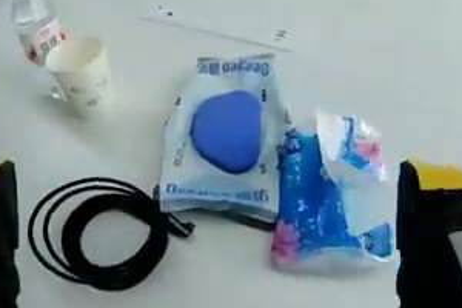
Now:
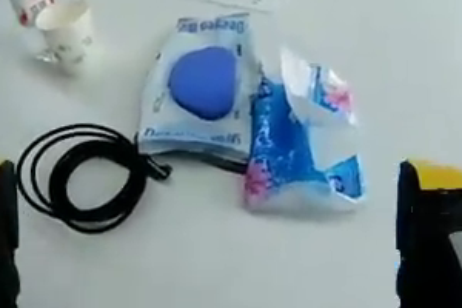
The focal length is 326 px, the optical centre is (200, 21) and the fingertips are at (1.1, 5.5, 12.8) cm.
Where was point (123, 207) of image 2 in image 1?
[144, 265]
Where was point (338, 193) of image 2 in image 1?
[368, 253]
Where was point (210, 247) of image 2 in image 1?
[236, 307]
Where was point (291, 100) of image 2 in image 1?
[327, 162]
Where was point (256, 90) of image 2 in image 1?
[283, 141]
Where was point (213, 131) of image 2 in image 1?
[238, 187]
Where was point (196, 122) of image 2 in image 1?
[220, 176]
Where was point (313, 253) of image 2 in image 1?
out of view
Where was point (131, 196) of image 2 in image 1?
[151, 254]
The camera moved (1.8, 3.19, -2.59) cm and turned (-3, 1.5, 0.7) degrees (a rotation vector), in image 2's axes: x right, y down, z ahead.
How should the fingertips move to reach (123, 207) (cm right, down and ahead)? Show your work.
Same point in image 1: (144, 265)
Lens distortion: too large to triangulate
Depth: about 24.9 cm
Right of the camera: about -6.8 cm
Down from the camera: about 16.4 cm
Offset = (right, down, depth) - fingertips = (-6.8, 16.4, 24.9) - (1.1, 5.5, 12.8) = (-7.9, 10.9, 12.1) cm
Between the fingers? no
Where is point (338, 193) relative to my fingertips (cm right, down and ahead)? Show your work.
Same point in image 1: (368, 253)
Lens distortion: too large to triangulate
Depth: about 21.1 cm
Right of the camera: about 10.7 cm
Down from the camera: about 13.3 cm
Offset = (right, down, depth) - fingertips = (10.7, 13.3, 21.1) - (1.1, 5.5, 12.8) = (9.6, 7.8, 8.3) cm
Between the fingers? no
